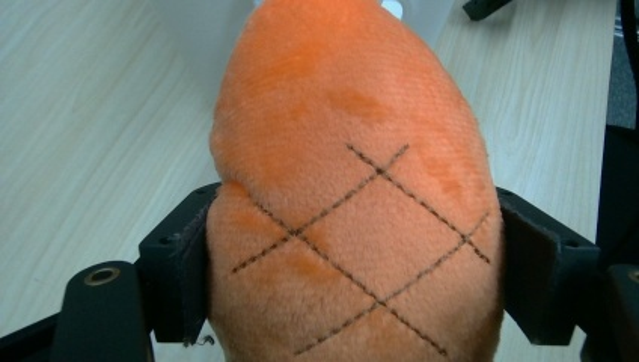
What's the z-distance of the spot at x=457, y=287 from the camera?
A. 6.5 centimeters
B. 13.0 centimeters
A. 6.5 centimeters

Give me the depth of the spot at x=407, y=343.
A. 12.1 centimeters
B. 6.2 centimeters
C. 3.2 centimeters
B. 6.2 centimeters

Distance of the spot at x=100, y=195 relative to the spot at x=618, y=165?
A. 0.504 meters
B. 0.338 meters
A. 0.504 meters

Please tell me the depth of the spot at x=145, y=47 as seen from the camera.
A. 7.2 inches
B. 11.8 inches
B. 11.8 inches

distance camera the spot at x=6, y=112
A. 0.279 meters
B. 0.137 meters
A. 0.279 meters

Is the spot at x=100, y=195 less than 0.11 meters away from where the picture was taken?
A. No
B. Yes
A. No

